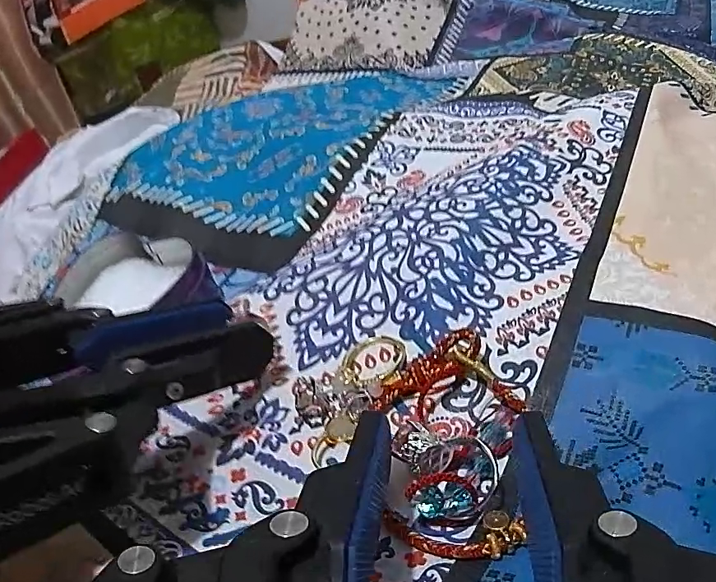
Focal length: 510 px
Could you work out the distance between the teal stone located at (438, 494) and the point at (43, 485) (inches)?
3.6 inches.
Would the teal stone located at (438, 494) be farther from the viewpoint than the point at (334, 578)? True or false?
True.
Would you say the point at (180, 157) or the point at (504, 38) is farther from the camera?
The point at (504, 38).
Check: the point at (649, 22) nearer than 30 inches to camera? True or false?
True.
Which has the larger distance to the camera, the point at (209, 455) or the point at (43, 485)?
The point at (209, 455).
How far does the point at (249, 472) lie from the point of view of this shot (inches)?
5.4 inches.
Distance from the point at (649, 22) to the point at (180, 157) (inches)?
22.4 inches.
